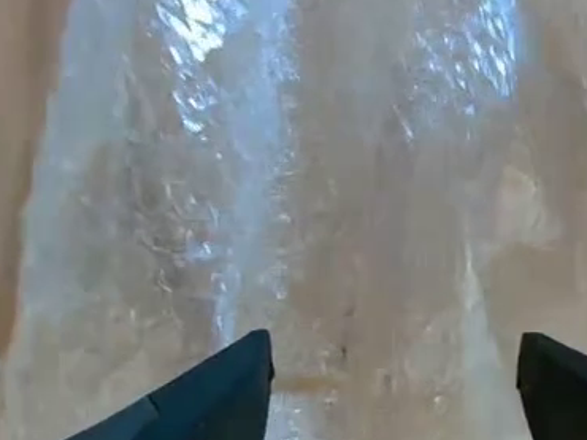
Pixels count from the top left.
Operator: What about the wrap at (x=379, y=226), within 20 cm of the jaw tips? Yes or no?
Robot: yes
